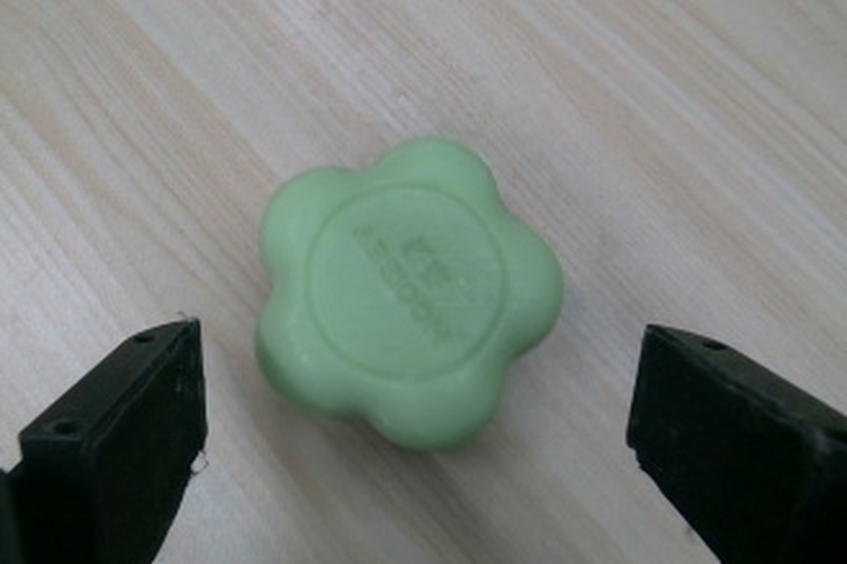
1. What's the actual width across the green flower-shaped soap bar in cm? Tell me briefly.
Around 5.9 cm, I'd say.
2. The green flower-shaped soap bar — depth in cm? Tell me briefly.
About 10.7 cm.
